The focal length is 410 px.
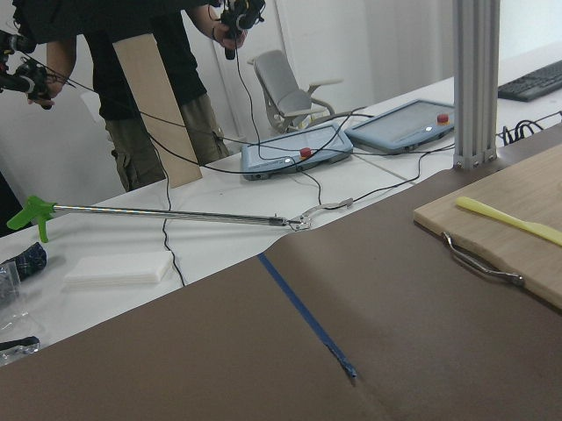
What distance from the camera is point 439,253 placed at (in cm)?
51.2

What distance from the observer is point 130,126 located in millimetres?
1374

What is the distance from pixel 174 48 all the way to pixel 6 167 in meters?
1.286

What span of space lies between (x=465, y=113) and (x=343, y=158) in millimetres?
450

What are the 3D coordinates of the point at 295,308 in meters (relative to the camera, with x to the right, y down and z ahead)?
(0.017, 0.113, 0.484)

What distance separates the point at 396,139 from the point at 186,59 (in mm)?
815

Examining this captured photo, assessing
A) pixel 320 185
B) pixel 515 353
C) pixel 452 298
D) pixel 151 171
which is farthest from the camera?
pixel 151 171

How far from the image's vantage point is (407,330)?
0.422m

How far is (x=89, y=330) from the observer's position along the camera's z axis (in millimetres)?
526

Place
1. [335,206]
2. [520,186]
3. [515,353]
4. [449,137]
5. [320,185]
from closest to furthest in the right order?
1. [515,353]
2. [520,186]
3. [335,206]
4. [320,185]
5. [449,137]

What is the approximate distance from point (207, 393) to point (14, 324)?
0.516 m

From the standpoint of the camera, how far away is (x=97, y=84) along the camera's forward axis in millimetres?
1302

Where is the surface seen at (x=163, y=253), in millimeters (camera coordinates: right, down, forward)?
(-235, 80, 816)

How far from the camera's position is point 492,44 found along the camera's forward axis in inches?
22.73

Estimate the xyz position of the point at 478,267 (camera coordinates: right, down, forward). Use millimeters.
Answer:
(225, 62, 466)

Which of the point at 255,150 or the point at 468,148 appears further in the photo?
the point at 255,150

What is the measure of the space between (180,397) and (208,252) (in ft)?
1.399

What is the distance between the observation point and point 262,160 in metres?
1.086

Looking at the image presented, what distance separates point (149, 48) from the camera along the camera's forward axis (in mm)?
972

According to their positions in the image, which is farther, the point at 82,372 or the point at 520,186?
the point at 520,186

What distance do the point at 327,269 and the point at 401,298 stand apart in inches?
4.13

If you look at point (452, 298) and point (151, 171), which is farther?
point (151, 171)

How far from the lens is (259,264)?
1.868 ft
